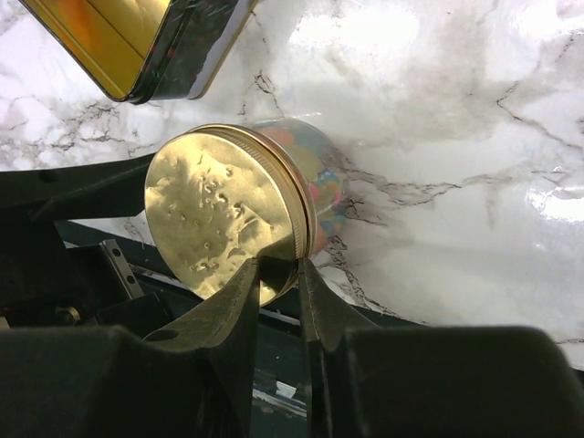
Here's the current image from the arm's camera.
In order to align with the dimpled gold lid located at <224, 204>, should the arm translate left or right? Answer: left
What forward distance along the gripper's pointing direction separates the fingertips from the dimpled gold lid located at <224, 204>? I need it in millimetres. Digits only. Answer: 21
